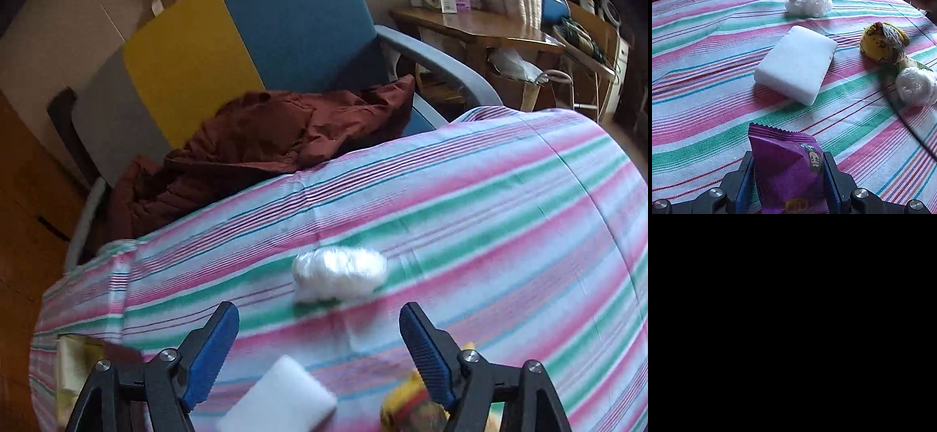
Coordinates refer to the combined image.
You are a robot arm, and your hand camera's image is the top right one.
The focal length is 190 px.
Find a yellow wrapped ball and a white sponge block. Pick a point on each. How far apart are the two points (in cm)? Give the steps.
Yellow wrapped ball: at (883, 40), depth ≈ 19.4 cm
White sponge block: at (796, 63), depth ≈ 16.9 cm
Offset across the image ≈ 11.1 cm
Depth offset = 19.4 - 16.9 = 2.5 cm
Total distance = √(offset across the image² + depth offset²) = √(11.1² + 2.5²) = 11.4 cm
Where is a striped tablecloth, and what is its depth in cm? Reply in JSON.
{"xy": [681, 82], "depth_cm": 15.4}
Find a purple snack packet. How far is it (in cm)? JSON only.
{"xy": [789, 178], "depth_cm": 9.9}
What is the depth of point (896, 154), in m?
0.151
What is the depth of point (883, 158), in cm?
14.7
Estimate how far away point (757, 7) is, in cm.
25.4
